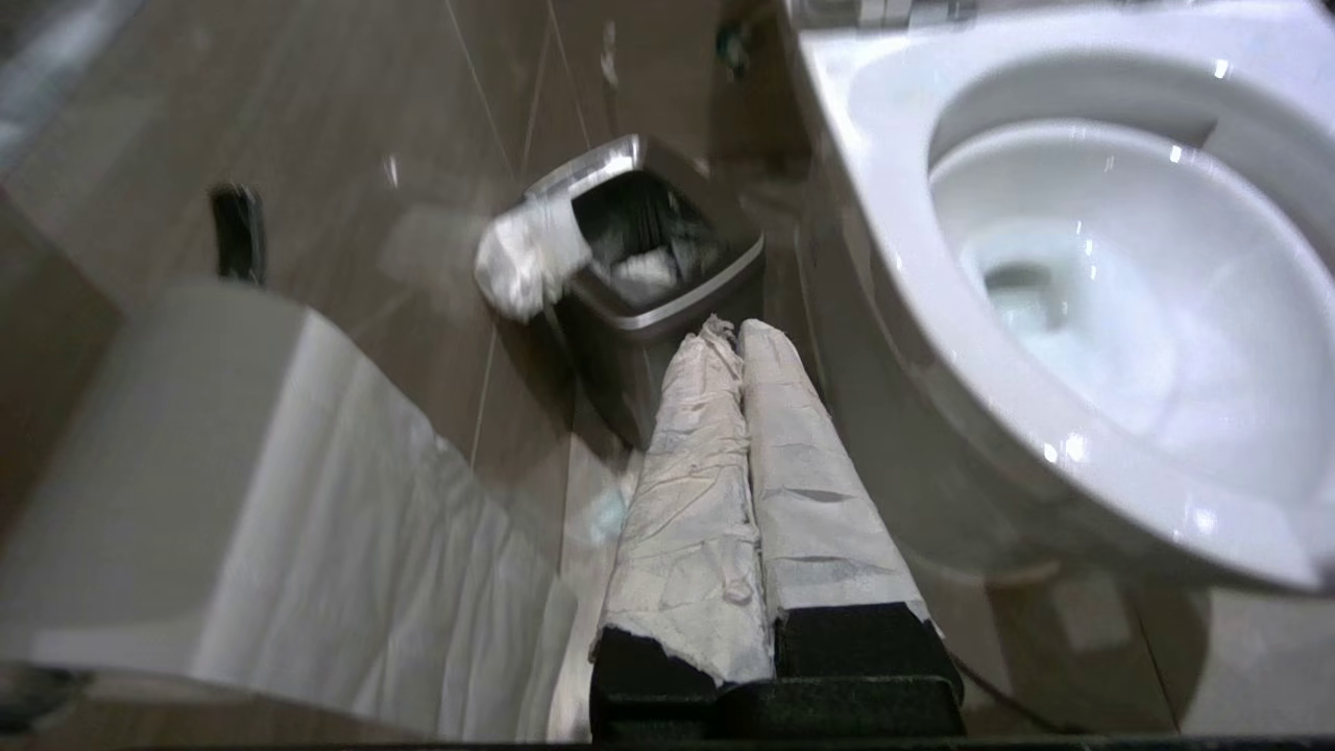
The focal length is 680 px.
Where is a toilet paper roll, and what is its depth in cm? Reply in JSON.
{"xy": [262, 546], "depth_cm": 17.5}
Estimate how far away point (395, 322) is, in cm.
44.1
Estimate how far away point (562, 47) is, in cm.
95.7
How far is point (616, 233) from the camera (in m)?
0.758
